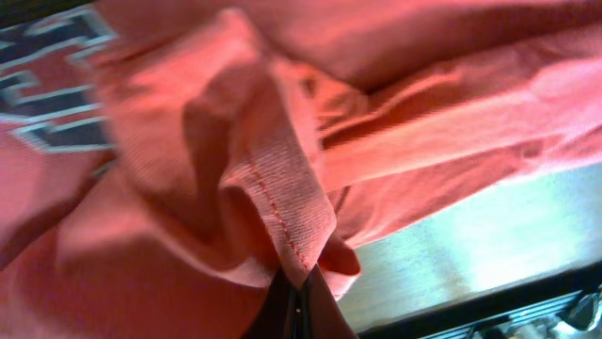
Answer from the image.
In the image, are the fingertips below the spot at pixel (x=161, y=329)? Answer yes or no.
No
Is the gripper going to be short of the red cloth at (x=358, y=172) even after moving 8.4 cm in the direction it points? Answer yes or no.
No
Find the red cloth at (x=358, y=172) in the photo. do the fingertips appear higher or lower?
Lower
